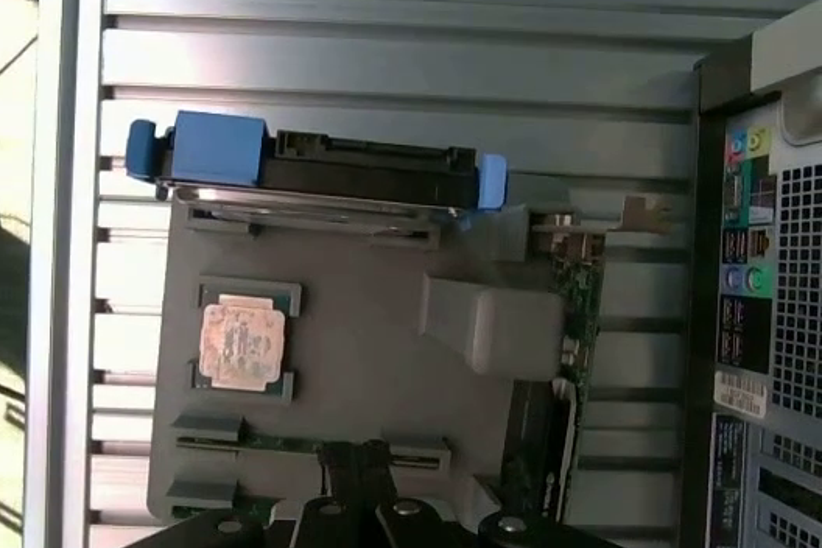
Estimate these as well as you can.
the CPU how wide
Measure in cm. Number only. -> 4.5
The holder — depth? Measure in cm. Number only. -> 33.6
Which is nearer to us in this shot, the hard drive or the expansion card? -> hard drive
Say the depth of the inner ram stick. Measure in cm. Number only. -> 32.3
